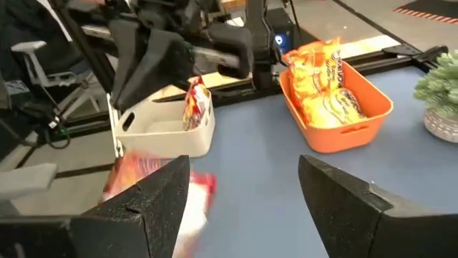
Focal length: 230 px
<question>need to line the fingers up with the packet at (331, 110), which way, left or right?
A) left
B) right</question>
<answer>B)</answer>
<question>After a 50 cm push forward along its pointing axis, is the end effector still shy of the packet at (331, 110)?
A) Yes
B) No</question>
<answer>B)</answer>
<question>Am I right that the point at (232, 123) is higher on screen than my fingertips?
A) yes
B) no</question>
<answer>A)</answer>
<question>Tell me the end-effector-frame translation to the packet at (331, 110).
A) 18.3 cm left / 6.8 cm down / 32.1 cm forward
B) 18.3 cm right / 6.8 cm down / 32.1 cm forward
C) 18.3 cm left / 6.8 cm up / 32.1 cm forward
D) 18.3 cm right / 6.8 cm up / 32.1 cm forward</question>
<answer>B)</answer>
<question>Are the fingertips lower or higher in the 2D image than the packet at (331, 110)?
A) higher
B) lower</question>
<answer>B)</answer>
